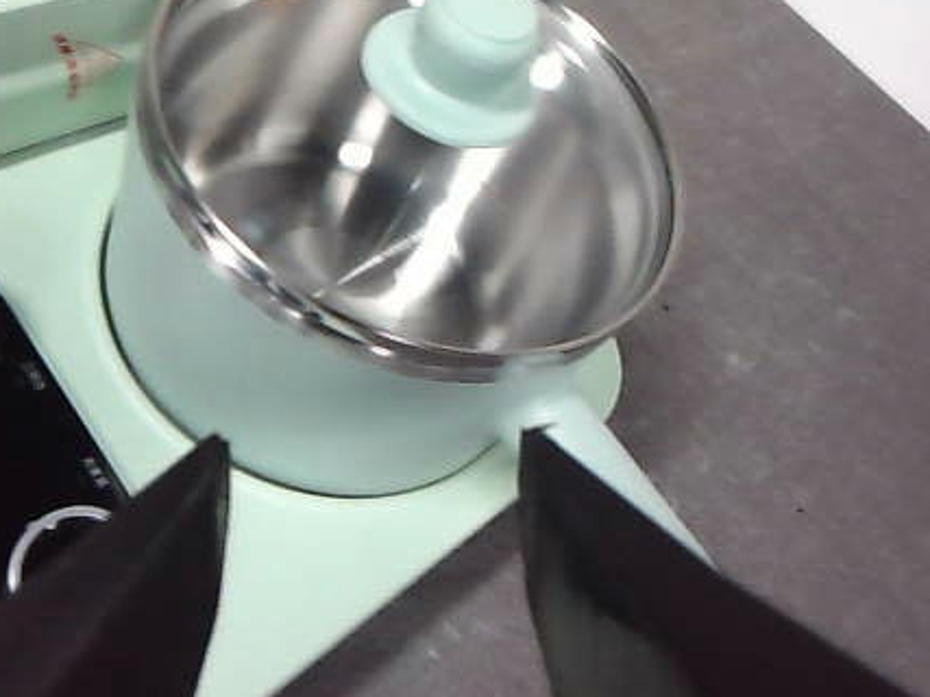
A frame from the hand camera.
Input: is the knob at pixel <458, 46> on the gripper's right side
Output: Yes
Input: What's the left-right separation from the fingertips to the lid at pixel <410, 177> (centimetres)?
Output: 1.0 centimeters to the right
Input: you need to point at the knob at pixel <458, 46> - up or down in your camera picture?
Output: Up
